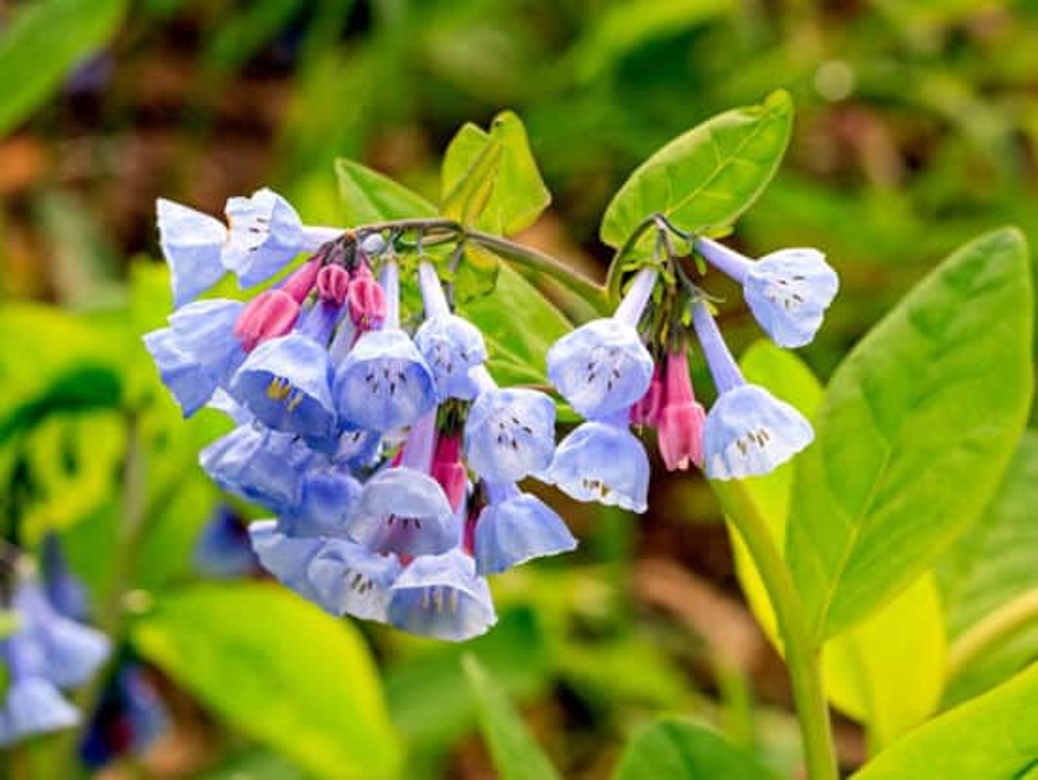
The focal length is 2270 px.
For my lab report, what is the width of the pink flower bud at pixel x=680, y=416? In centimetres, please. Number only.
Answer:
0.7
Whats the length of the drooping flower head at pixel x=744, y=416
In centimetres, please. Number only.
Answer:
2.6
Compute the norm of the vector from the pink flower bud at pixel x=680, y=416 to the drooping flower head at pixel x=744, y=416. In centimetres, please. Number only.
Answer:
1.1
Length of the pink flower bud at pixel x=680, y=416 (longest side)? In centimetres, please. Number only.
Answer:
1.7
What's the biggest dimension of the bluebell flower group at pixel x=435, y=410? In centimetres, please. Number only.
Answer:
9.2
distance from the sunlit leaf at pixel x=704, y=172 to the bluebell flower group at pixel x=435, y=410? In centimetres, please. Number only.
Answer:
5.8
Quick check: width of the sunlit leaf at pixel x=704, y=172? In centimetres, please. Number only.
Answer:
1.5
